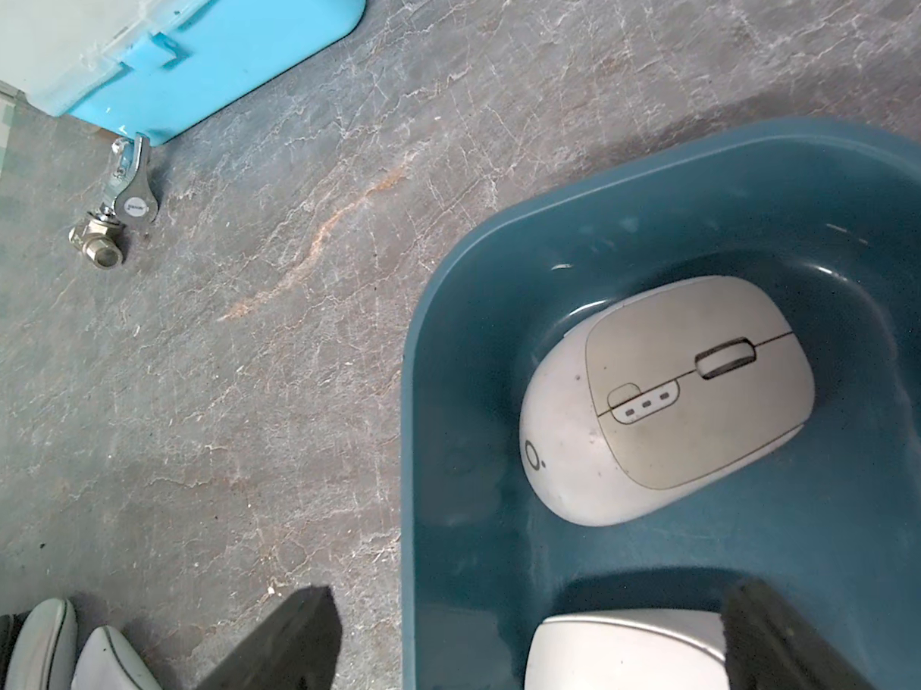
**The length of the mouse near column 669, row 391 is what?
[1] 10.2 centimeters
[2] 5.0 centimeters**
1

